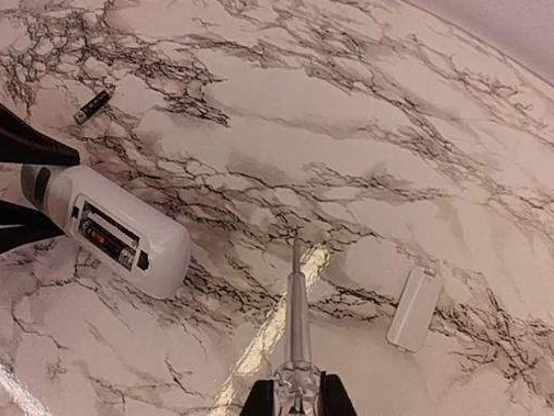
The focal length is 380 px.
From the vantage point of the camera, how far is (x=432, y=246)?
280mm

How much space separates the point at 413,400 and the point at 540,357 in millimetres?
123

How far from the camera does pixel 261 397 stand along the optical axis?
8.0 cm

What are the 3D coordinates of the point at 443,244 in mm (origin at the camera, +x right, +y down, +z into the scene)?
(133, 29, 281)

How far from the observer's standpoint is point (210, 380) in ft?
0.735

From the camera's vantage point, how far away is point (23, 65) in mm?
340

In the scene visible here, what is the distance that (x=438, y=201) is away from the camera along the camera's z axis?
0.980ft

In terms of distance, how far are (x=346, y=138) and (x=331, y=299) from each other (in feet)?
0.461

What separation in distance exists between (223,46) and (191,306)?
0.261 meters

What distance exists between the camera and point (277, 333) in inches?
9.51

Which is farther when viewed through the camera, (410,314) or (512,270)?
(512,270)

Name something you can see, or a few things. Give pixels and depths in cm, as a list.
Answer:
- thin grey stick [295, 314]: 11.0 cm
- desk [383, 107]: 34.2 cm
- small white cover [415, 307]: 25.2 cm

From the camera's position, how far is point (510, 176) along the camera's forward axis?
320 millimetres

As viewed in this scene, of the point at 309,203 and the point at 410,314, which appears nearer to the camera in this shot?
the point at 410,314

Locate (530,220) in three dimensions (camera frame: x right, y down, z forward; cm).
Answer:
(23.7, 1.2, 29.9)

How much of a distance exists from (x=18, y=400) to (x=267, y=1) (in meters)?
0.468

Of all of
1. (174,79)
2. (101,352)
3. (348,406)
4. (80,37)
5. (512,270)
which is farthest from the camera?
(80,37)

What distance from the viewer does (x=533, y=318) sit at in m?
0.256
